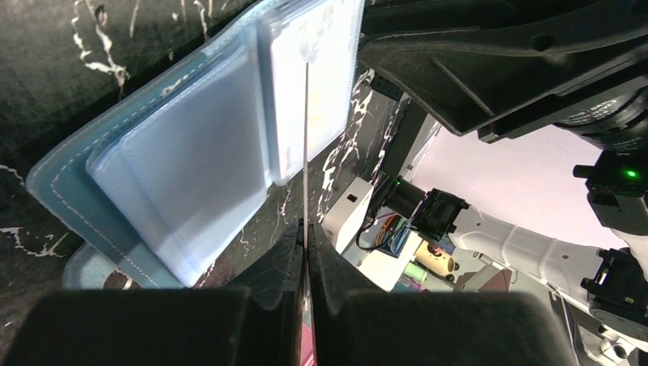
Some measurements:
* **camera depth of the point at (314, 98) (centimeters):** 16.7
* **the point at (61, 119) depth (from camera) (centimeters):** 8.3
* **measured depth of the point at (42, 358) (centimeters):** 2.8
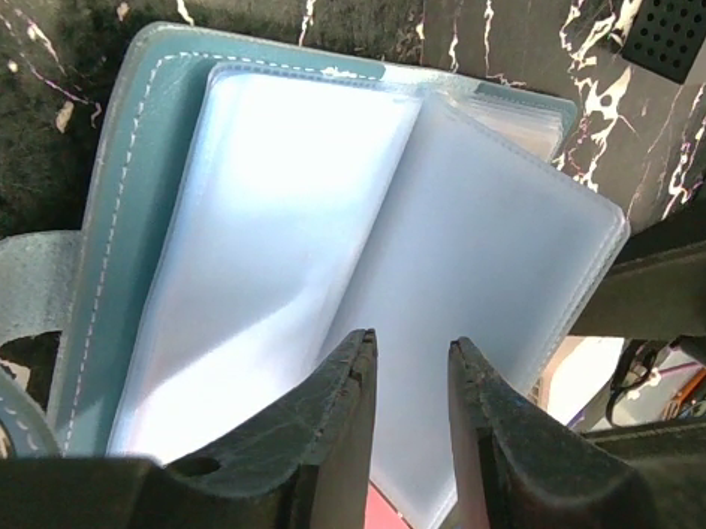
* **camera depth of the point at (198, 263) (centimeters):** 12.8
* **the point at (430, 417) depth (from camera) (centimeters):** 15.8
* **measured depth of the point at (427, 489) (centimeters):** 16.1
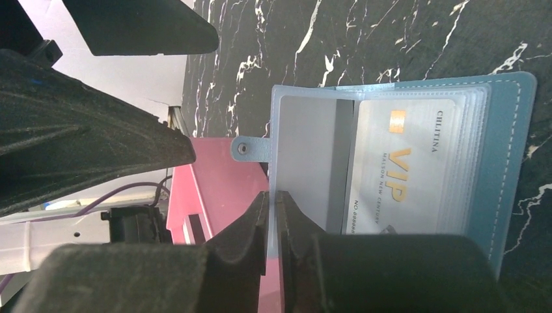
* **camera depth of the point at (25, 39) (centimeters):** 14.4
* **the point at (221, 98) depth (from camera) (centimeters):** 38.3
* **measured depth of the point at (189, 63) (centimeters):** 52.3
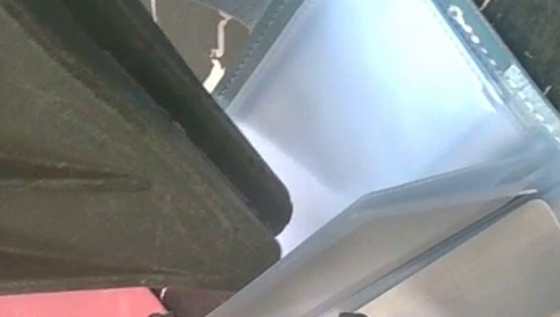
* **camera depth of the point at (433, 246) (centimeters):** 17.0
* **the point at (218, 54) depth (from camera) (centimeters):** 23.4
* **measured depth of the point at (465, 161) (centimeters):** 16.0
